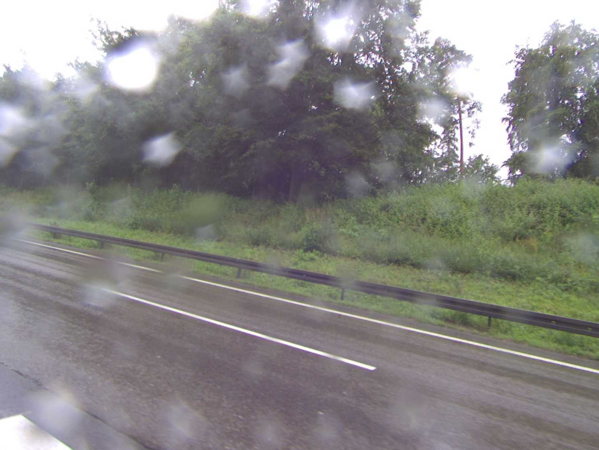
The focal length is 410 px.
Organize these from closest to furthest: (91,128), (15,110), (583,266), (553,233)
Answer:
(583,266) < (553,233) < (91,128) < (15,110)

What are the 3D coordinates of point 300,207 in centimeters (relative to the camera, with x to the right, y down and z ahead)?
(6, -88, 2213)

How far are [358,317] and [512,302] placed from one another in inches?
181

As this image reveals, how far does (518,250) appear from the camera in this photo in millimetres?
13416

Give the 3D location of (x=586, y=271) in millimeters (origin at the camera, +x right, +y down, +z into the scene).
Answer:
(8433, 1324, 11636)

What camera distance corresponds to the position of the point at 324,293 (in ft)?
40.5

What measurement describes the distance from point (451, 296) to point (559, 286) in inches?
121

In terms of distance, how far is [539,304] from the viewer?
34.7 feet

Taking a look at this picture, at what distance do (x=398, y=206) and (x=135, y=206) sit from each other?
55.9ft

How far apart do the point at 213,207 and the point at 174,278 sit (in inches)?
465

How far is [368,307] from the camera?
35.8 feet

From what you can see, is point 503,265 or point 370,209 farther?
point 370,209

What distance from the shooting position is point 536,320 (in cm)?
904

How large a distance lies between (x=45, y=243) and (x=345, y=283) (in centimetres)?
1451

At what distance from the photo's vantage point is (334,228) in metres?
18.5

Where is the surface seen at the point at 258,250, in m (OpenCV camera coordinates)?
(-1.68, 1.02, 16.83)

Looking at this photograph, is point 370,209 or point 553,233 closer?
point 553,233

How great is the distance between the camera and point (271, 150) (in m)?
21.4

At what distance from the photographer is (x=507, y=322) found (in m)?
9.95

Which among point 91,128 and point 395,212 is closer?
point 395,212

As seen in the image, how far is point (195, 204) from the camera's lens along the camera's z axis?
24.8 m

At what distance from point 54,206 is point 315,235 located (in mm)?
21372

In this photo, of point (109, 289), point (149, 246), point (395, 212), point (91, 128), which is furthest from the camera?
point (91, 128)
